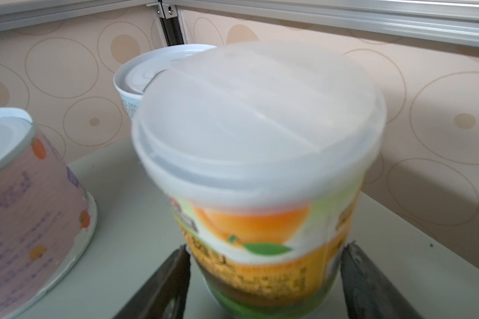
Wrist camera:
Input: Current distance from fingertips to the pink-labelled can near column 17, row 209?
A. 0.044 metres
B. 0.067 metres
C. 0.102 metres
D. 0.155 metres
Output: C.
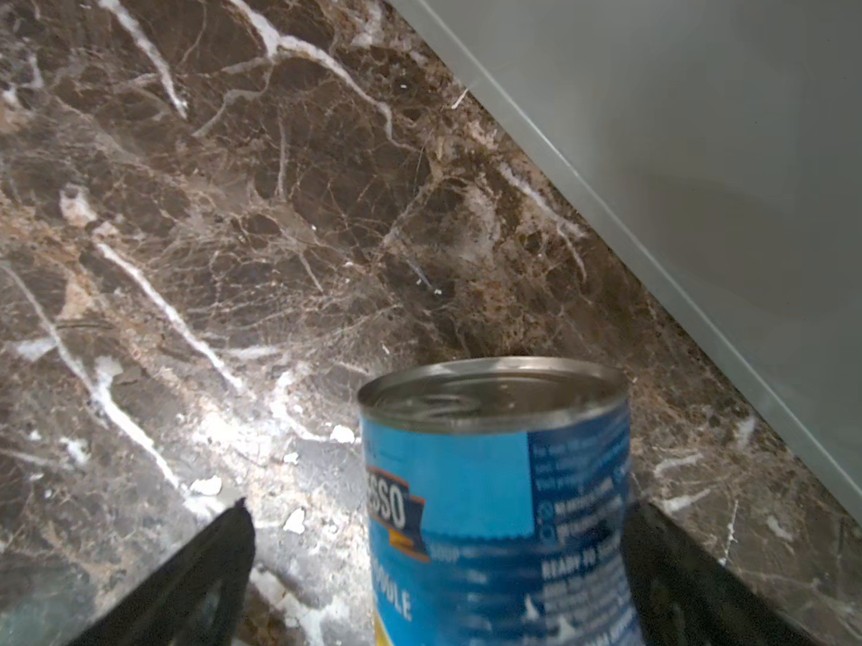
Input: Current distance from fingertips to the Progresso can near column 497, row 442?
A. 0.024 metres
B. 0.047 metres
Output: A.
